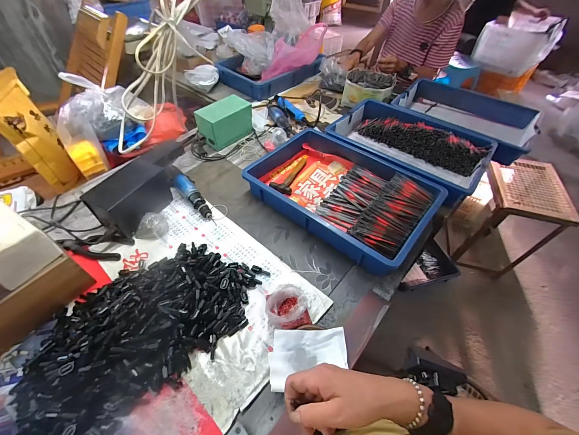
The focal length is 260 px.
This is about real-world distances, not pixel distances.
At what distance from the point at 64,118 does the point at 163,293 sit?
26.87 inches

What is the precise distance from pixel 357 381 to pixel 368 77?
3.454 feet

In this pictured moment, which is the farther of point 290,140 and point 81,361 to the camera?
point 290,140

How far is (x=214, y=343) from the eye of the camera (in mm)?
469

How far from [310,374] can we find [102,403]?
0.34m

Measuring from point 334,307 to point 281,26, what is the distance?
120.4 cm

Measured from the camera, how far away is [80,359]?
41.4 centimetres

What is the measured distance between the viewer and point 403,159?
2.731ft

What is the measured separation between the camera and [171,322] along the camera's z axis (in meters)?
0.45

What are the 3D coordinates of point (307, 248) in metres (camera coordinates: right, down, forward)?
(0.042, 0.071, 0.611)

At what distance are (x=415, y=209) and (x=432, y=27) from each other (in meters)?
1.16

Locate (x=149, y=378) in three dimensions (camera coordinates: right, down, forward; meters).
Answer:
(-0.226, 0.260, 0.425)

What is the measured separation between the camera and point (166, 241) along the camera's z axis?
0.62m

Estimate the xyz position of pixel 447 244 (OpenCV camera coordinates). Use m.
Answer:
(0.864, 0.147, 1.436)

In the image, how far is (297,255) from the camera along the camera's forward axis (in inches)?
23.48

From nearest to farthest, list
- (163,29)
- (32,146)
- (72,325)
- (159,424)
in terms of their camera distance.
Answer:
1. (159,424)
2. (72,325)
3. (163,29)
4. (32,146)

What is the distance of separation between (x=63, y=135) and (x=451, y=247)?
1.61 metres

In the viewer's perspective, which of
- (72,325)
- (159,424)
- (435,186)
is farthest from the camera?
(435,186)

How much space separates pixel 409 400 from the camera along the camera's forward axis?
0.29 metres

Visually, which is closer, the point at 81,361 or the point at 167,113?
the point at 81,361

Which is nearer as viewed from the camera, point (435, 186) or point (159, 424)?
point (159, 424)

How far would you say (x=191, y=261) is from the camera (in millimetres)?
555

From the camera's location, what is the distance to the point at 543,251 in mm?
1467
